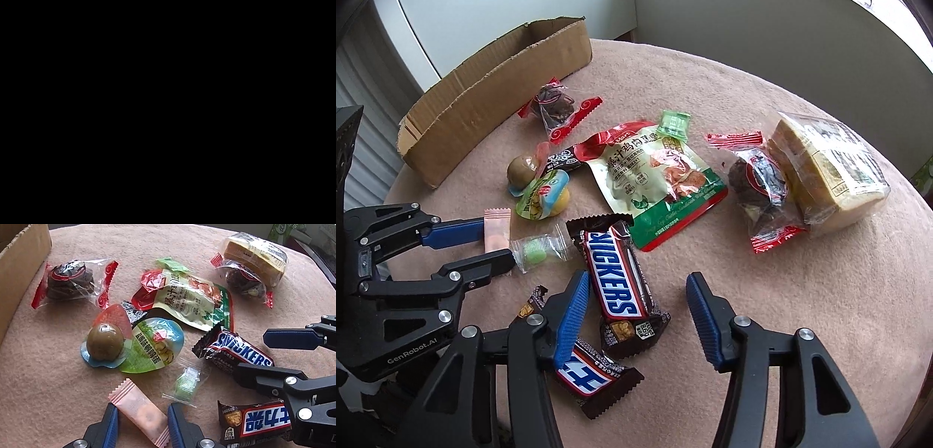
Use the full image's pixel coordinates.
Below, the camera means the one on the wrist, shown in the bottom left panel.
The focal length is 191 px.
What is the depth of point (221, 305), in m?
0.172
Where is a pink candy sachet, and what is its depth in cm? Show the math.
Location: (144, 413)
Endpoints: (134, 424), (153, 403)
Size in the image = √((153 − 134)² + (424 − 403)²) = 28 px
True size ≈ 1.8 cm
Distance = focal length × true size ÷ size in the image = 191 × 1.8 ÷ 28 = 12.3 cm
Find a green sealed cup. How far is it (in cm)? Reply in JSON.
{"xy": [156, 348], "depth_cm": 12.5}
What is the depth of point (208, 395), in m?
0.131
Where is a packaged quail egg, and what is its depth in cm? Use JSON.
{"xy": [105, 342], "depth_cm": 12.7}
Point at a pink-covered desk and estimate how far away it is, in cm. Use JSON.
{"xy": [29, 389], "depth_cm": 12.1}
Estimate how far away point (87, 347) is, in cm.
12.9
